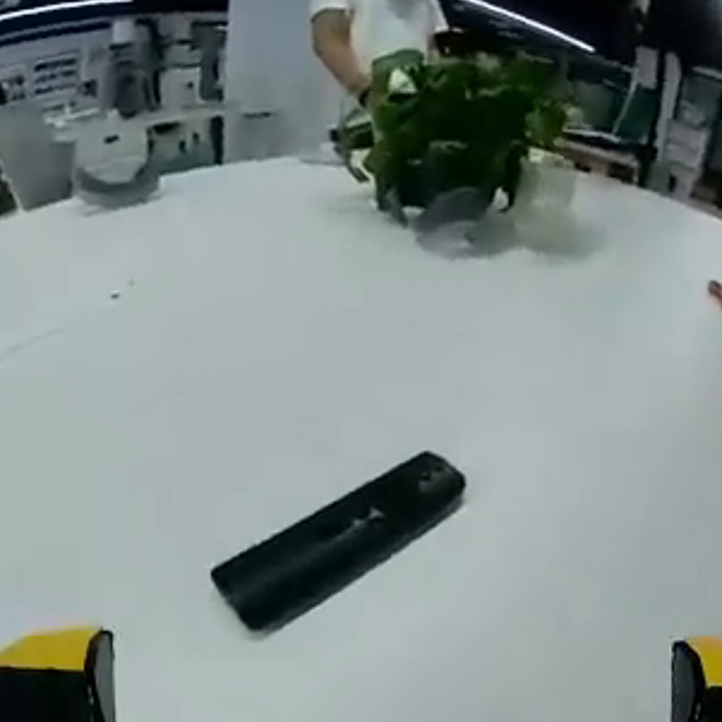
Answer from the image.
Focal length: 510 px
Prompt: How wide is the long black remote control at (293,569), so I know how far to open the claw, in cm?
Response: 3.9 cm

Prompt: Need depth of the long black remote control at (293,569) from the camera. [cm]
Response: 22.6 cm

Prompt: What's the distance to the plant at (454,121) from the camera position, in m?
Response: 0.636 m

